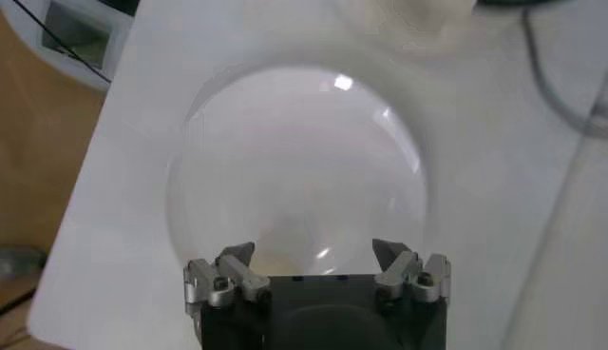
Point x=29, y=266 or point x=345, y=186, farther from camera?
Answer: Point x=29, y=266
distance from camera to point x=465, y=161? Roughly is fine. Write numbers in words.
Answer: Four hundred seventeen millimetres
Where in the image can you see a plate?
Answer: x=295, y=171
